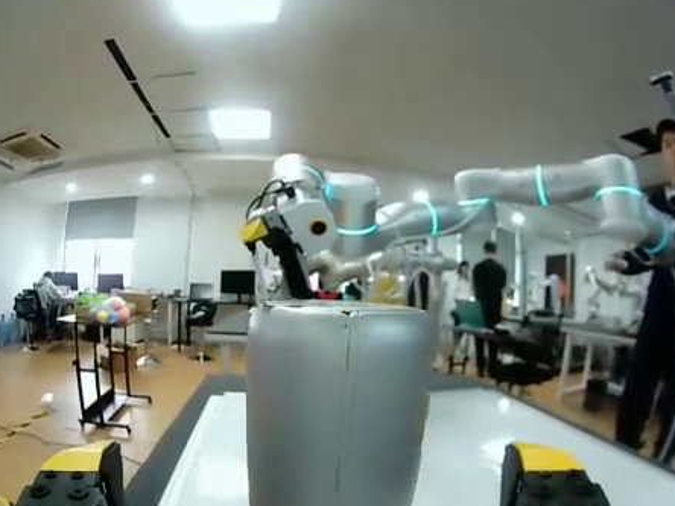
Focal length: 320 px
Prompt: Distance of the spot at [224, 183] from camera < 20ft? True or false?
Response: true

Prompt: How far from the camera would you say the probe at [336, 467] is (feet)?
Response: 0.2ft

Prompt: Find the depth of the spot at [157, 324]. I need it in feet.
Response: 13.9ft

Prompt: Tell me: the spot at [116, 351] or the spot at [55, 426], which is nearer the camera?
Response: the spot at [55, 426]

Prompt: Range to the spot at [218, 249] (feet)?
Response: 15.2ft

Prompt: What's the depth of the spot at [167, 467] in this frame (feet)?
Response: 0.8ft

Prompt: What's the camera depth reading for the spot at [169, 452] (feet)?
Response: 1.0ft

